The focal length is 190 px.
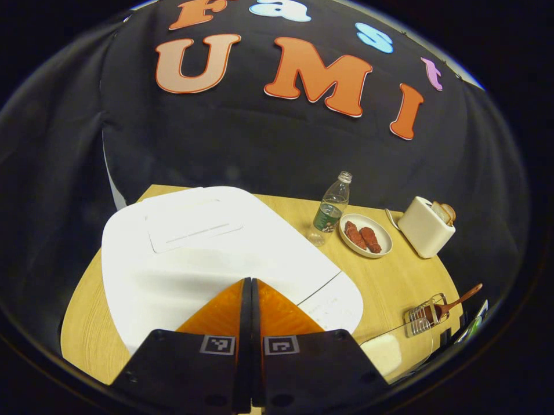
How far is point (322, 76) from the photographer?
471mm

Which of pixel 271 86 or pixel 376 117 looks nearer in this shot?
pixel 271 86

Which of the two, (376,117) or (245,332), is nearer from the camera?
(245,332)

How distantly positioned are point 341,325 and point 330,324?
0.011 m

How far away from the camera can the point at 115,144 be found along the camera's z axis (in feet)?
1.891

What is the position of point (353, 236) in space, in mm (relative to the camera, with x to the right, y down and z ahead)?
(251, 105, 560)

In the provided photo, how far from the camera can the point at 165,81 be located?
0.443 meters

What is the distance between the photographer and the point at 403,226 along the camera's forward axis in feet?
2.286

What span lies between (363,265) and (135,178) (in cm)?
103.4

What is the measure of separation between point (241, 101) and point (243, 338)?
68.1cm

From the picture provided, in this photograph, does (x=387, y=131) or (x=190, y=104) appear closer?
(x=190, y=104)

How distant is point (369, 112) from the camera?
0.565 m

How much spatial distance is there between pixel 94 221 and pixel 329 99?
3.849 ft

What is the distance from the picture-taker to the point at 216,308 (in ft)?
0.332

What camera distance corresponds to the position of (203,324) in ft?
0.262

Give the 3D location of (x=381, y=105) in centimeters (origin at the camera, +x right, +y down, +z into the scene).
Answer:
(44.0, -45.4, 54.9)

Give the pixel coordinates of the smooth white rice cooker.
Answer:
(203, 254)

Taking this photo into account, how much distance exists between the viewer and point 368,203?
845 mm
